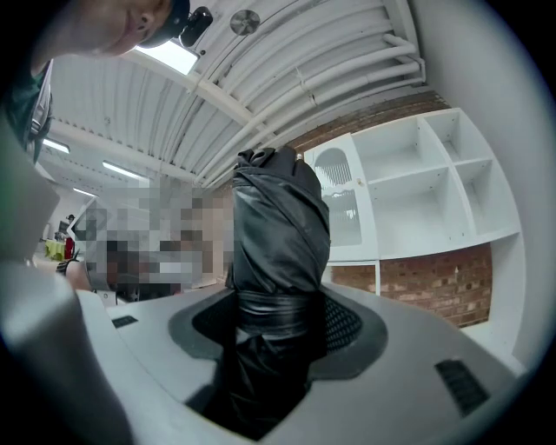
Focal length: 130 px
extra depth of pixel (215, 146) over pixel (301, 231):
168.0 cm
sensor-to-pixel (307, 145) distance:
115.8 cm
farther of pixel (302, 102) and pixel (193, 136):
pixel (193, 136)
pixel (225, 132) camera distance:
153.0 cm
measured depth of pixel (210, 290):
7.9 cm
